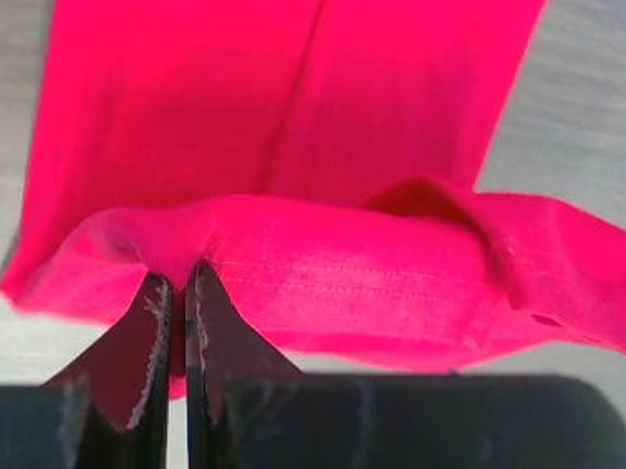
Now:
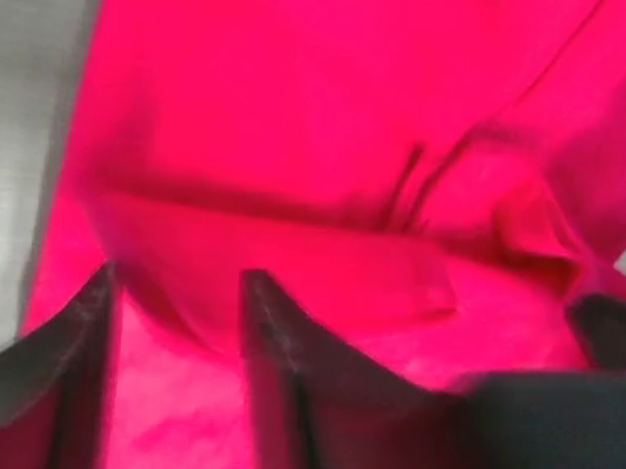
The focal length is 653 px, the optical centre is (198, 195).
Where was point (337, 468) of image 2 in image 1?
on the gripper
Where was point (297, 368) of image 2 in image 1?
on the gripper
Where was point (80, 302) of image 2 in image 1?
on the gripper
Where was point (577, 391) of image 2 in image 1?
on the gripper
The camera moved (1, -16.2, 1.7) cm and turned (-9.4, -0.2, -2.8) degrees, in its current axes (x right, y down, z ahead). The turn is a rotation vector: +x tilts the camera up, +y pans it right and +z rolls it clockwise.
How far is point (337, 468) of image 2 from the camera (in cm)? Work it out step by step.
Same point in image 1: it moves with the camera, so can't triangulate
Depth by eye ≈ 5.4 cm
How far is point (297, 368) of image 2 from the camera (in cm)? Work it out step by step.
Same point in image 1: it moves with the camera, so can't triangulate
Depth by eye ≈ 8.4 cm
